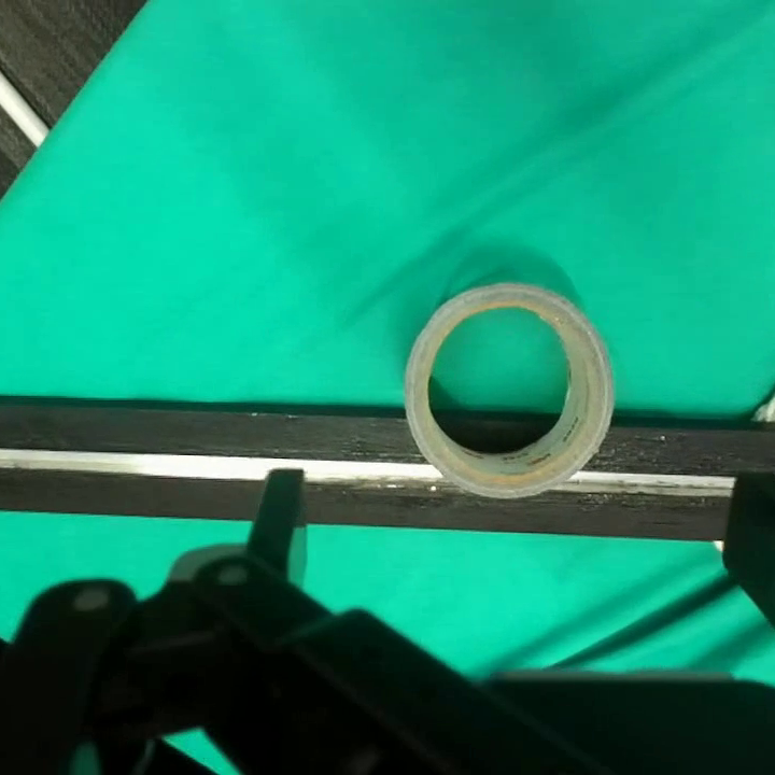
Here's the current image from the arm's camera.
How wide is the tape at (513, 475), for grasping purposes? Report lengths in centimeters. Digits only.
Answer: 9.3
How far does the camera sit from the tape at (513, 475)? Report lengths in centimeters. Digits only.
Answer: 36.9
